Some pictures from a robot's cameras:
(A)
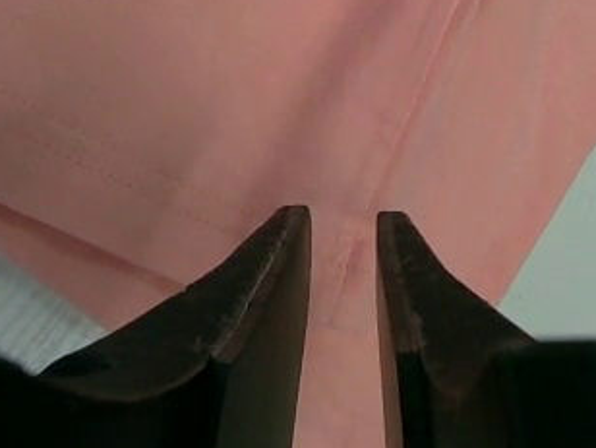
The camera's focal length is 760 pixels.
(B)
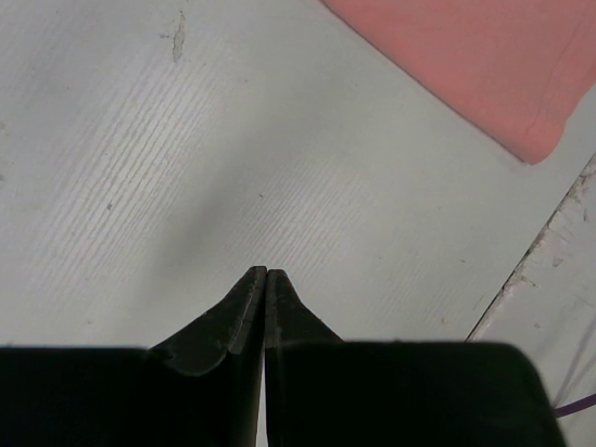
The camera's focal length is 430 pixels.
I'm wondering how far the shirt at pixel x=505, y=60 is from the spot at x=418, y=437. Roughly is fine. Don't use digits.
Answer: Thirty-three centimetres
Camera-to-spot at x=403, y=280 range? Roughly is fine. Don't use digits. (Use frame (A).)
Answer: Ten centimetres
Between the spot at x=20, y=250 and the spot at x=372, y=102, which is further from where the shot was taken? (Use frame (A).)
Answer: The spot at x=372, y=102
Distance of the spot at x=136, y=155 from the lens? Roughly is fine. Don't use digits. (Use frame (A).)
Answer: Twenty centimetres
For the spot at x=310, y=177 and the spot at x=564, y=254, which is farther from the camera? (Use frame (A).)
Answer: The spot at x=564, y=254
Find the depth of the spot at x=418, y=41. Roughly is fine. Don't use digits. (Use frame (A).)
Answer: Twenty-three centimetres
